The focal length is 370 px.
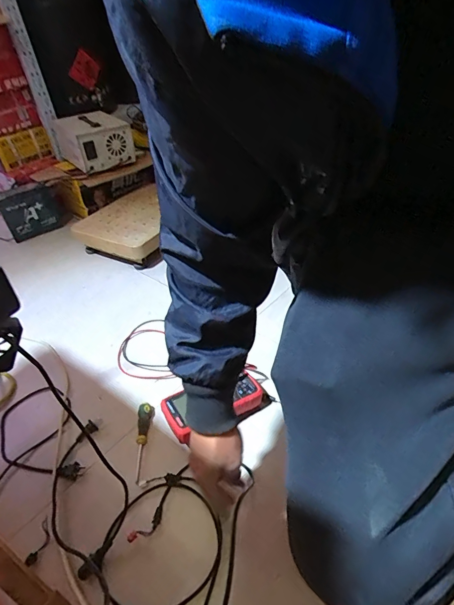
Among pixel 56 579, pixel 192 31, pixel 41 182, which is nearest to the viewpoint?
pixel 192 31

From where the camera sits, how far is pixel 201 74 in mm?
197

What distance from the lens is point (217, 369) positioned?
433mm

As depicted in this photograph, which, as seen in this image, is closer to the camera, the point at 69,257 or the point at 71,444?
the point at 71,444

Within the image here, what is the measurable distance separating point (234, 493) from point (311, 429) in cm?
29.9

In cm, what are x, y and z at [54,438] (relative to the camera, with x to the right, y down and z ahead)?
(-34.0, 26.6, 72.0)

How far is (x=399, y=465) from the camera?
11.04 inches

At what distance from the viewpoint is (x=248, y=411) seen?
704 millimetres

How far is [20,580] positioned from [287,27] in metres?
0.572

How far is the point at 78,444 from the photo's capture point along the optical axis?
0.694m

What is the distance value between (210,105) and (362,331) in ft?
0.696

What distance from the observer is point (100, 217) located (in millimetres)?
1248

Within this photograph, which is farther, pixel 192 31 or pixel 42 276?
pixel 42 276

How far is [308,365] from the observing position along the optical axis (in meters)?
0.327

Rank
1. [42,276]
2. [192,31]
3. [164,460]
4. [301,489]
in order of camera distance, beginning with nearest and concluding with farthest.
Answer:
[192,31], [301,489], [164,460], [42,276]

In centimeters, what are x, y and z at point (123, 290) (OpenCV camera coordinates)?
(-30.7, -3.6, 109.0)

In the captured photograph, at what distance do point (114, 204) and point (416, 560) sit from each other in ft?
4.292

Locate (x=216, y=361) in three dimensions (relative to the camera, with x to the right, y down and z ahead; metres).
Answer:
(-0.013, 0.070, 0.436)

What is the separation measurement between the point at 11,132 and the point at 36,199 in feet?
0.867

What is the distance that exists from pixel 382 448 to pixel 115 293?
36.27 inches

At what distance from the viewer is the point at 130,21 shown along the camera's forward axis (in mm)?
193

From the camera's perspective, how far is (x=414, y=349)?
0.295 m

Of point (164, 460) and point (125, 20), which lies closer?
point (125, 20)
